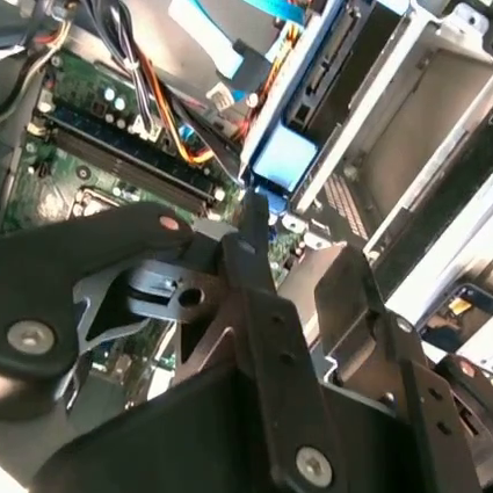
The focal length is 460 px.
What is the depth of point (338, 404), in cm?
8.6
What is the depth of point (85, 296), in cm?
8.4
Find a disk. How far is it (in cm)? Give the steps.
Location: (285, 154)
Edge pixels: (270, 181), (299, 135)
Apparent span = √((299 − 270)² + (181 − 135)²) = 54 px
Physical span ≈ 2.7 cm
Depth = focal length × physical span / apparent span = 460 × 2.7 / 54 = 23.0 cm
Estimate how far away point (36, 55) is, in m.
0.323
